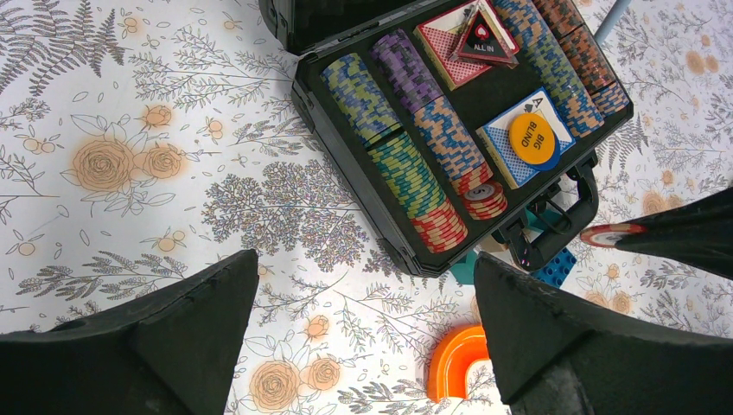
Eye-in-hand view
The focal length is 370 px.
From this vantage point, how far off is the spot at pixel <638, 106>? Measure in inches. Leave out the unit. 19.7
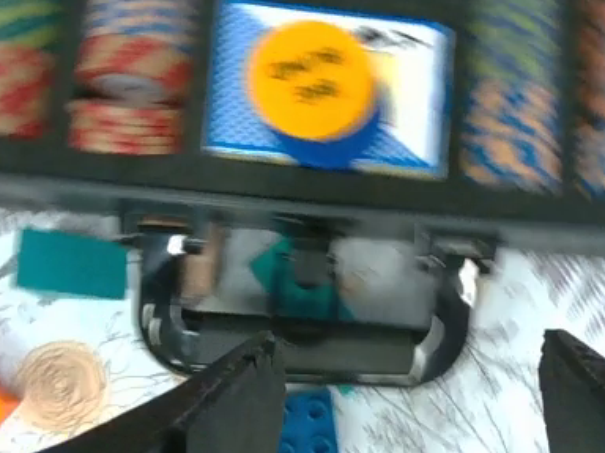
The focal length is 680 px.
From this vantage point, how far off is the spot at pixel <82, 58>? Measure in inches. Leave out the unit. 11.2
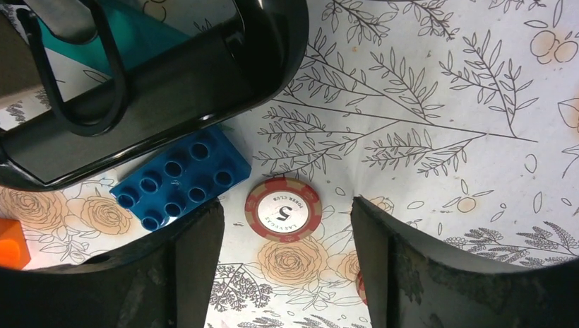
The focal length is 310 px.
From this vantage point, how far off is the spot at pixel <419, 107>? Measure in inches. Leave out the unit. 5.2
